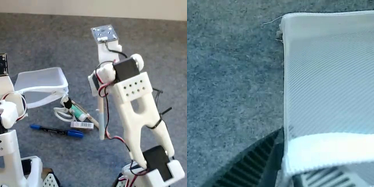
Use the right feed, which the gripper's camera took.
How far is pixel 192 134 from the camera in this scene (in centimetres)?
28.1

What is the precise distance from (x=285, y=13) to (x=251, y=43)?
52 millimetres

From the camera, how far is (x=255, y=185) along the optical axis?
0.311ft

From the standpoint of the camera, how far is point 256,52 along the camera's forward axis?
292 millimetres

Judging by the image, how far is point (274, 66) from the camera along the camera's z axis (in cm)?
28.8

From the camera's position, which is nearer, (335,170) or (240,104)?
(335,170)

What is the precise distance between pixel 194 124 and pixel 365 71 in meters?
0.185

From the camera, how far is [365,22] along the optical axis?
0.276 meters

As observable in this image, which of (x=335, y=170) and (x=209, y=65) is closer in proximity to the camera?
(x=335, y=170)

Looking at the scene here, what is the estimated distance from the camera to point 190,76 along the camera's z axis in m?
0.295

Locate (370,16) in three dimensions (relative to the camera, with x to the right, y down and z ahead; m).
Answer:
(0.097, -0.084, 0.279)

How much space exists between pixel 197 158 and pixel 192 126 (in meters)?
0.034

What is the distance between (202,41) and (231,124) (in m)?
0.101

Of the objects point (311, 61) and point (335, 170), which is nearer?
point (335, 170)

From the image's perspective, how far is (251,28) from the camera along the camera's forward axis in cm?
29.7

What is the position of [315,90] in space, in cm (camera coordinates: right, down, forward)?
(3.3, -0.2, 24.2)

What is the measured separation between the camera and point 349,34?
27.5 centimetres

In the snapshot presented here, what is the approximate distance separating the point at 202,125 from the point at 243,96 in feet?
0.173

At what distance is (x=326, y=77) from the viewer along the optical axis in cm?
24.5

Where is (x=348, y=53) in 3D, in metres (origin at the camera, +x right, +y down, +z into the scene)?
(0.066, -0.039, 0.250)

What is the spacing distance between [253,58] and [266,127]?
0.257 ft
